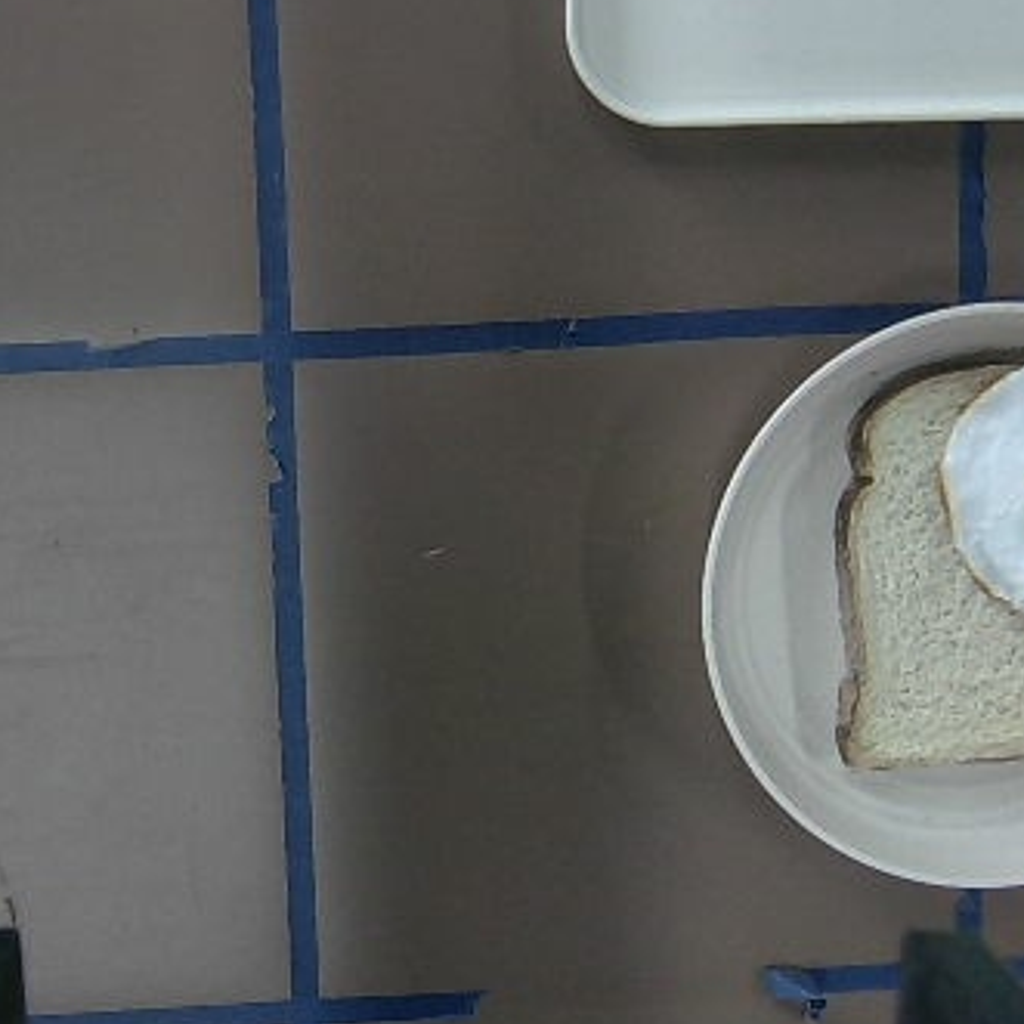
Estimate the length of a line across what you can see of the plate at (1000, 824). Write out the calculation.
Actual size ≈ 19.9 cm
Opposite edges: (993, 304), (993, 886)
Size in pixels = 886 - 304 = 582 px
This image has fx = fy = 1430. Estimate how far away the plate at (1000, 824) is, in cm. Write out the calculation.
Distance from the camera = focal length · actual size / size in pixels = 1430 · 19.9 / 582 = 48.9 cm
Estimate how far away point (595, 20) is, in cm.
48.0
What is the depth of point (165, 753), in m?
0.50
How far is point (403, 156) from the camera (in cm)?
48.6
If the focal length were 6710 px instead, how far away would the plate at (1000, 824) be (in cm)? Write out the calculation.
Distance from the camera = focal length · actual size / size in pixels = 6710 · 19.9 / 582 = 229.4 cm
